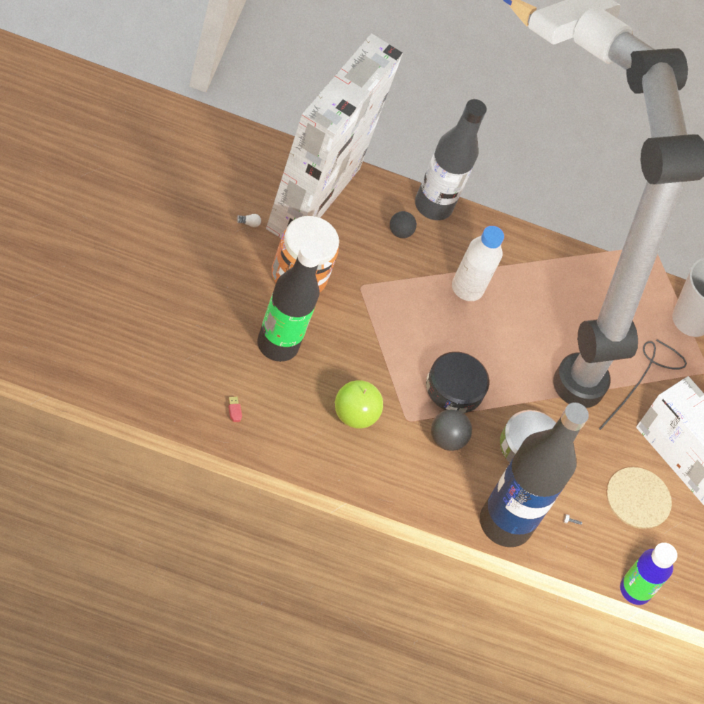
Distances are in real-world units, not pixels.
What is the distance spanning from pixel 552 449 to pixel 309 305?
15.21 inches

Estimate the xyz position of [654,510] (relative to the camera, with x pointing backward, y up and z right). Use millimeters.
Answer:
(-2607, -219, 420)

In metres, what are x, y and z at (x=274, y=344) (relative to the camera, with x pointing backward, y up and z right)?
(-2.570, 0.010, -0.106)

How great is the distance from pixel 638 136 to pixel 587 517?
1.847 m

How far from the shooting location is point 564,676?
90.85 inches

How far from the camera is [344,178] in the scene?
2743 mm

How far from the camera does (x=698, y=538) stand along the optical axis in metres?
2.604

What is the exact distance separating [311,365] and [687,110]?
6.541ft

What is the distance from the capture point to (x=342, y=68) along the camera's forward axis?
2550mm

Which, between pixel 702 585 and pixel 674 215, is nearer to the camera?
pixel 702 585

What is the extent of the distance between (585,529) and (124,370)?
66.4cm

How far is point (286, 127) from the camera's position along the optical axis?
4.042m

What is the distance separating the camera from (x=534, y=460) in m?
2.367

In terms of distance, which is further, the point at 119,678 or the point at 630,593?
the point at 119,678

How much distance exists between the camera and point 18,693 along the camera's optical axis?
282.6 centimetres

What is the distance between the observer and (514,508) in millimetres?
2445

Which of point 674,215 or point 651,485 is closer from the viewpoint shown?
point 651,485
